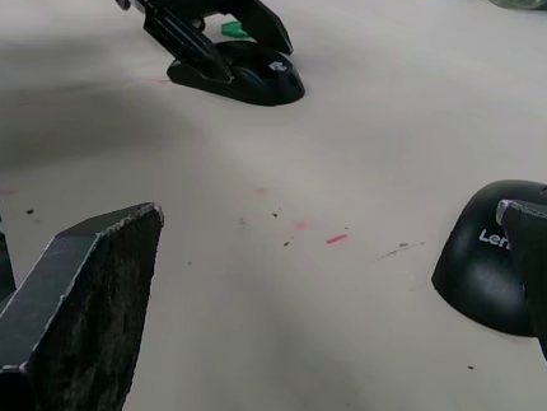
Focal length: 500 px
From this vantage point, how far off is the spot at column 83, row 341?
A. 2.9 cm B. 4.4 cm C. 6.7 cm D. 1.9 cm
C.
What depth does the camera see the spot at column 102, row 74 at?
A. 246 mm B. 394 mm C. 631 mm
B.
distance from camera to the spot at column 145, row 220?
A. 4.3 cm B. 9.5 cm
B.
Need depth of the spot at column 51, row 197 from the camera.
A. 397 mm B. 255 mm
B.
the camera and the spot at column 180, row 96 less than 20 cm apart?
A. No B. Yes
A.
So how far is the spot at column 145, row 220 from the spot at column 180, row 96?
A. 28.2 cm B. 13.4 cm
A.
